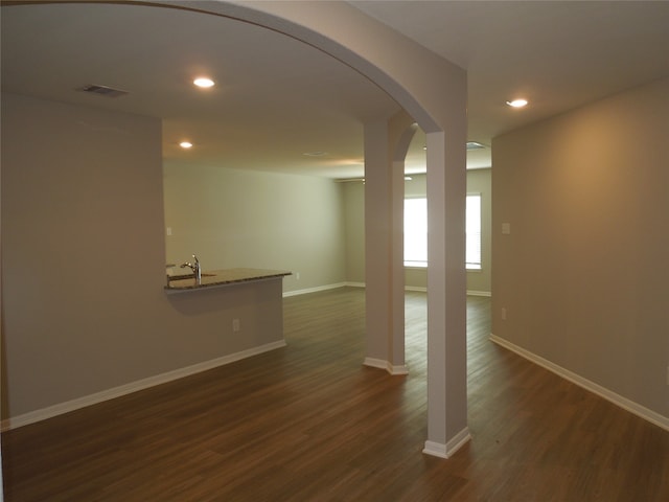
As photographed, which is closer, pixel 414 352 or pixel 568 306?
pixel 568 306

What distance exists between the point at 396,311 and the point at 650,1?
10.0ft

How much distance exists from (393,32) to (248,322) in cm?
364

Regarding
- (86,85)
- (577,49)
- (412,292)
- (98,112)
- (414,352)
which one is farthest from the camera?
(412,292)

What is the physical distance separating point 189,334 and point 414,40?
3.39 m

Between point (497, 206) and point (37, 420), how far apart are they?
16.1 ft

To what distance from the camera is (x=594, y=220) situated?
4082 mm

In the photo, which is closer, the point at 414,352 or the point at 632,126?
the point at 632,126

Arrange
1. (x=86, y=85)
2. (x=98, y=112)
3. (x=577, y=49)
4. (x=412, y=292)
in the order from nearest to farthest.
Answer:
(x=577, y=49) < (x=86, y=85) < (x=98, y=112) < (x=412, y=292)

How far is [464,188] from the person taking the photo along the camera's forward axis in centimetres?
314

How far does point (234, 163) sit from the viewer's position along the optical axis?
303 inches

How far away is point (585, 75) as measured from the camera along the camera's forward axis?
3.33 meters

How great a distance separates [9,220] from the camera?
11.8 ft

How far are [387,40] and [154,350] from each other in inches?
132

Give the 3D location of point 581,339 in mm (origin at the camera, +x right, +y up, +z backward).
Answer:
(2148, -767, -4273)

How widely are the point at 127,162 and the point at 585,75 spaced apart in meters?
3.64

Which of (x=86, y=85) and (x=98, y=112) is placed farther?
(x=98, y=112)

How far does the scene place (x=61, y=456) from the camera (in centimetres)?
311

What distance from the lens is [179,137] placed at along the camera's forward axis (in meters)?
5.37

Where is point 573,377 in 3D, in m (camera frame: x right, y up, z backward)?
(2.12, -1.12, -4.37)

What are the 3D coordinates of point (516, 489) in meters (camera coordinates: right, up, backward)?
(0.97, -1.27, -2.61)

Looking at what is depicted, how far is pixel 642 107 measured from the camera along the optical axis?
3557mm

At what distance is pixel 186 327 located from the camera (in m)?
4.73
